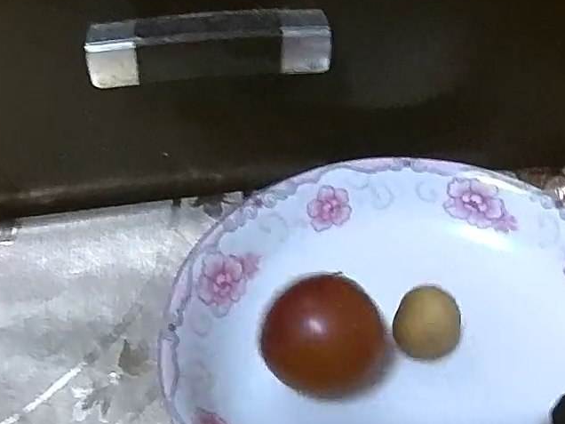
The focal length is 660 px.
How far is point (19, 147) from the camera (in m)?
0.254
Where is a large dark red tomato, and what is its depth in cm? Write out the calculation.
Position in the image: (321, 336)
Edge pixels: (286, 291), (362, 386)
Apparent span = sqrt((362 - 286)^2 + (386 - 291)^2) = 122 px
Real span ≈ 4.1 cm
Distance = focal length * real span / apparent span = 660 * 4.1 / 122 = 22.2 cm
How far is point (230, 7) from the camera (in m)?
0.231
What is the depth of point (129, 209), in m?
0.283
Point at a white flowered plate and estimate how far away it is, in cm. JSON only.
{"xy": [558, 308], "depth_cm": 25.3}
